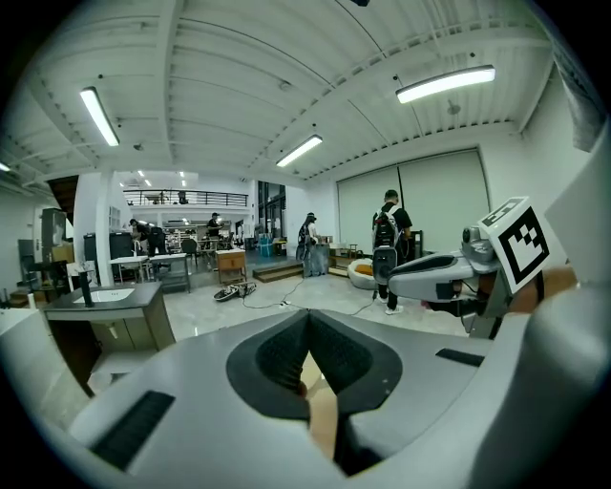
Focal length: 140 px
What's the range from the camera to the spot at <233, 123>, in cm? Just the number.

182.7

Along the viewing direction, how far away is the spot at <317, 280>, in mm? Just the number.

3394

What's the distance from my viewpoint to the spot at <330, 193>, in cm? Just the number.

409.4

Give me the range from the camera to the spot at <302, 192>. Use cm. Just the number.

497.7

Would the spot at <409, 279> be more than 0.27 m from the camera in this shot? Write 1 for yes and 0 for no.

0

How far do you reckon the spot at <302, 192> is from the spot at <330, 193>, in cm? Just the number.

128.4

